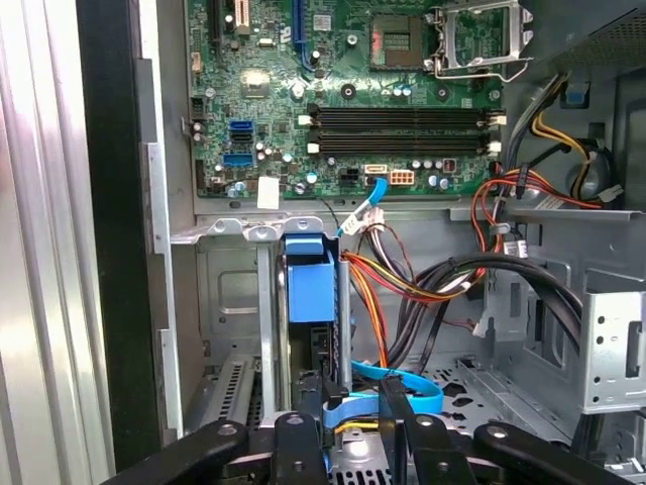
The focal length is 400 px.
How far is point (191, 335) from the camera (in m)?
0.295
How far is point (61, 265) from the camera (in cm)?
32.9
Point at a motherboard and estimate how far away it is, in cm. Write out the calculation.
Location: (315, 96)
Edges: (191, 99), (500, 99)
Span in pixels = 500 − 191 = 309 px
True span ≈ 24.7 cm
Distance = focal length × true span / span in pixels = 400 × 24.7 / 309 = 32.0 cm
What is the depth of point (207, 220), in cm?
32.6
